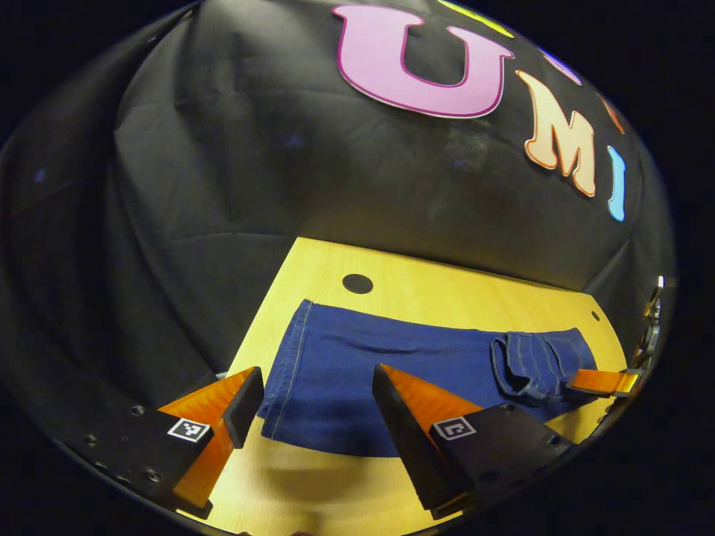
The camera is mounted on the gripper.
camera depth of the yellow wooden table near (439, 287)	32 cm.
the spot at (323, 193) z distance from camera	28 cm.
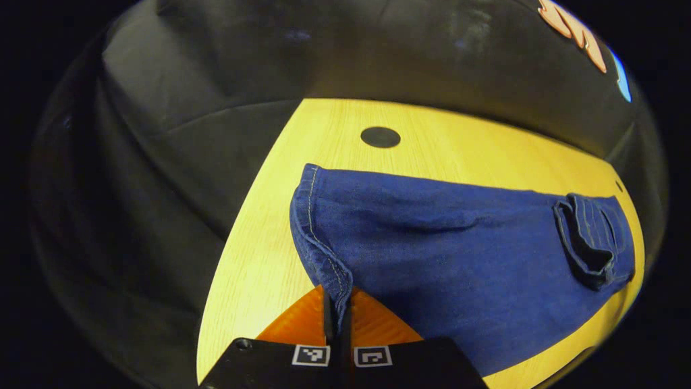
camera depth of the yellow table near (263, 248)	17 cm.
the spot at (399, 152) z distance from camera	27 cm.
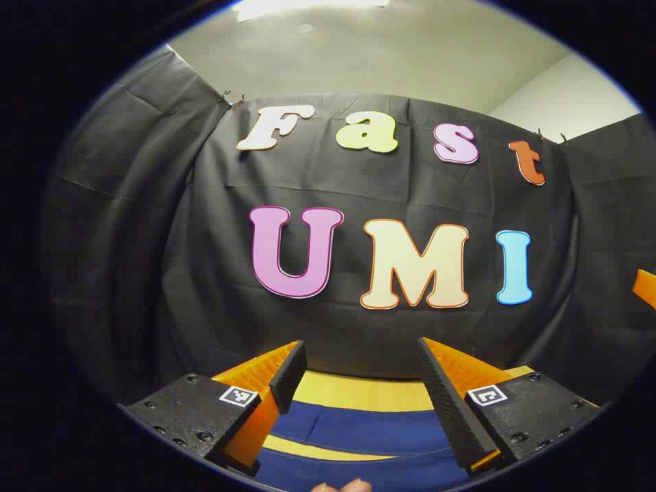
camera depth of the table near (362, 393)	53 cm.
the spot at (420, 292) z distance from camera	62 cm.
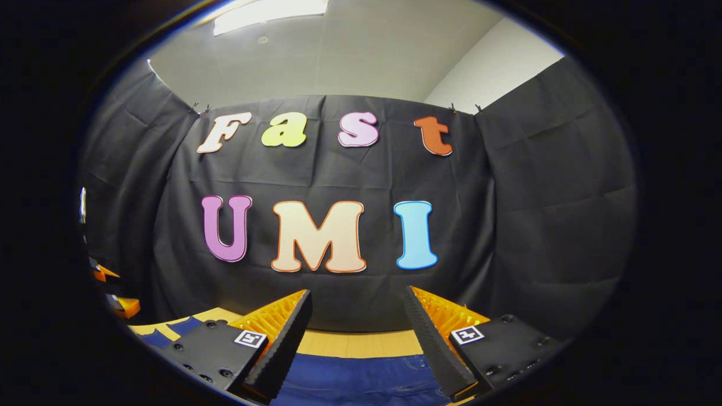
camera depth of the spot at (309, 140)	74 cm.
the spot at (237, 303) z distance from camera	57 cm.
